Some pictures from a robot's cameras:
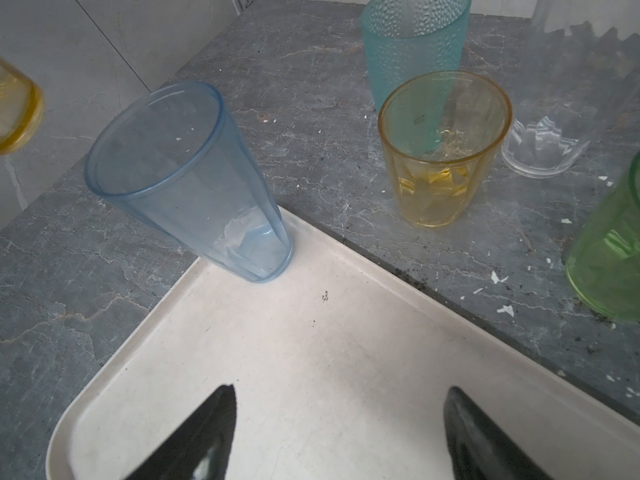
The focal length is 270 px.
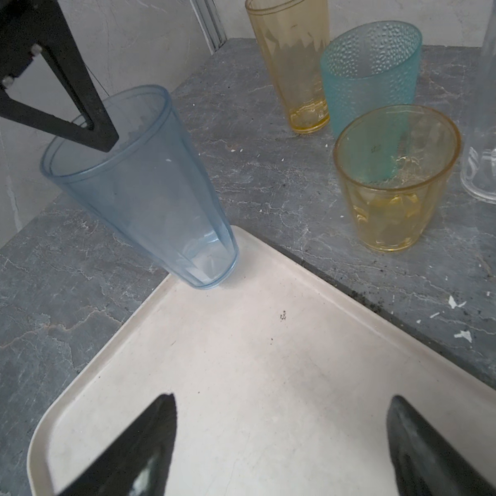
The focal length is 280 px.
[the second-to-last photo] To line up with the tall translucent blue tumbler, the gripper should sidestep left.
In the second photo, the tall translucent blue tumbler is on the left.
